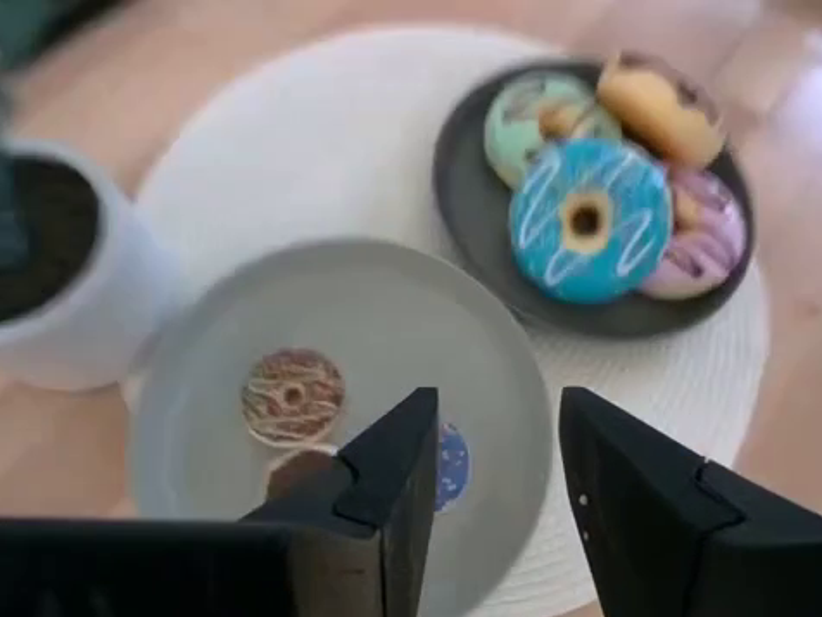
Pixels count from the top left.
How far apart sideways are the gripper tips and the small brown donut at (x=292, y=396), and in what direction? Tell me briefly.
Answer:
Should be 0.078 m left.
What's the straight-line gap from fingertip to the light grey plate at (x=396, y=311)? Tell me briefly.
Answer:
approx 0.201 m
How much approach distance remains between the fingertips and the small brown donut at (x=292, y=396)? Tell me briefly.
Answer:
Roughly 0.143 m.
